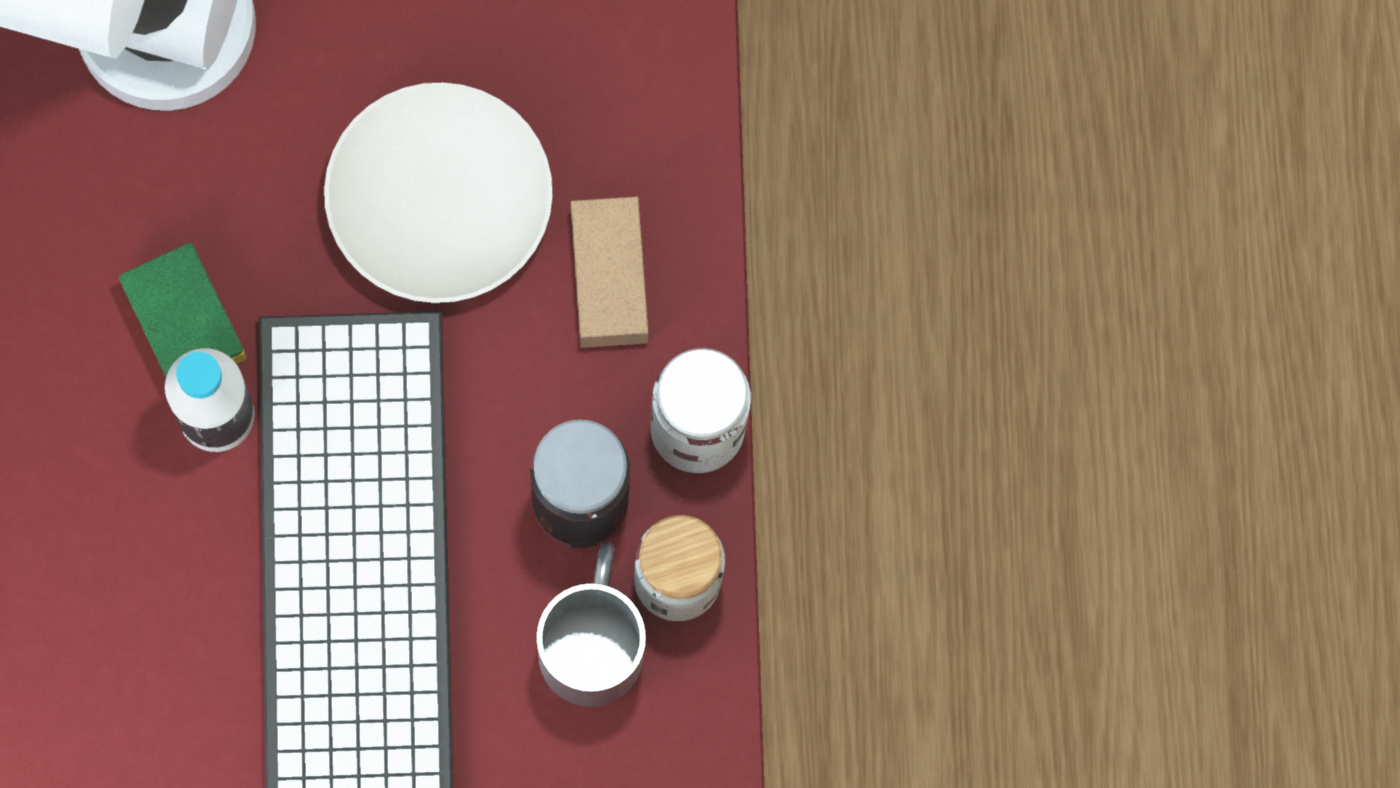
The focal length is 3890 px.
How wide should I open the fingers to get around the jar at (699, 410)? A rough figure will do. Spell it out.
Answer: seven centimetres
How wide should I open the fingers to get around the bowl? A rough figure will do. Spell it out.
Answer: sixteen centimetres
